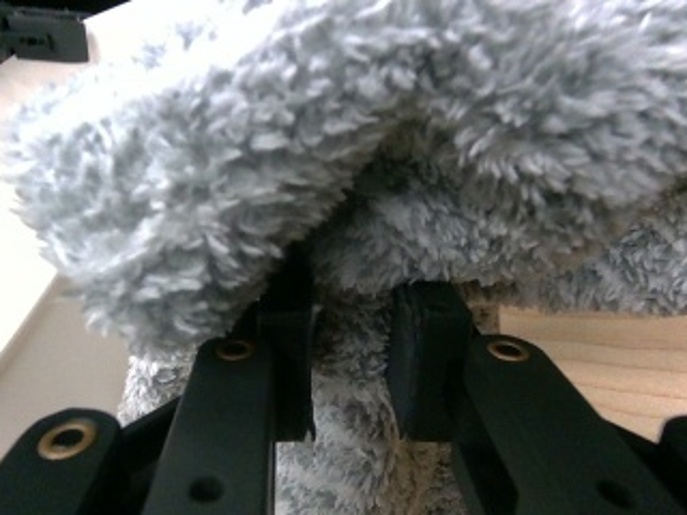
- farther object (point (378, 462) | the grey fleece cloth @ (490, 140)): Point (378, 462)
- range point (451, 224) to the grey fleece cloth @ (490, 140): 0.016 m
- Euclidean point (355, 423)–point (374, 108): 0.064 m
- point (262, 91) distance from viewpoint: 0.060 m
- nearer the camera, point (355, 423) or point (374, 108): Point (374, 108)
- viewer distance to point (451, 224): 0.081 m
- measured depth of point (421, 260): 0.084 m
